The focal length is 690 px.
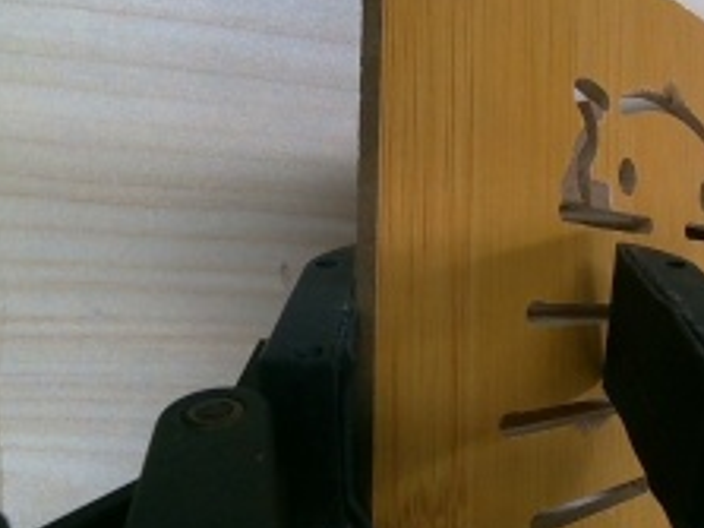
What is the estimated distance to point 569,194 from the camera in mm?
95

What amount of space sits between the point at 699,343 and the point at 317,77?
0.349ft

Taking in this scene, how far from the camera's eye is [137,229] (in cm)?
14.9

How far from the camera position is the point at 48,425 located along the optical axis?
0.146 m

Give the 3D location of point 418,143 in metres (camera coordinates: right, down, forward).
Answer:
(0.008, -0.014, 0.078)

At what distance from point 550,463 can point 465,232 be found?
35mm

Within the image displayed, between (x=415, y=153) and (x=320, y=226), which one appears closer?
(x=415, y=153)

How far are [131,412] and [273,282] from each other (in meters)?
0.039

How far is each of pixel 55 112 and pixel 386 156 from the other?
9.9 cm

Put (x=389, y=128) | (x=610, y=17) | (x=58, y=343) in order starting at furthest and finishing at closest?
1. (x=58, y=343)
2. (x=610, y=17)
3. (x=389, y=128)

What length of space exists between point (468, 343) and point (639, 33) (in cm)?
6.7

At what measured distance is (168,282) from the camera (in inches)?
5.88

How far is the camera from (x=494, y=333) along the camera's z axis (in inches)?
3.36

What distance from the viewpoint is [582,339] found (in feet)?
0.315

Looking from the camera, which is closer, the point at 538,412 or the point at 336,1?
the point at 538,412

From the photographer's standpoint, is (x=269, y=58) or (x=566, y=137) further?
(x=269, y=58)

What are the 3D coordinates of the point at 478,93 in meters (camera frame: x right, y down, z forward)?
(0.016, -0.021, 0.084)

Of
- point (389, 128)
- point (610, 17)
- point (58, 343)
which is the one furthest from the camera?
point (58, 343)

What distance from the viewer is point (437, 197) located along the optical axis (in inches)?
3.15

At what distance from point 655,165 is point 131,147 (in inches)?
4.13

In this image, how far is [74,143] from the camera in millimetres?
148

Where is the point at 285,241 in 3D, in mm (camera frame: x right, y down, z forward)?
(-14, -5, 152)

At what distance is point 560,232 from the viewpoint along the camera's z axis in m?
0.093
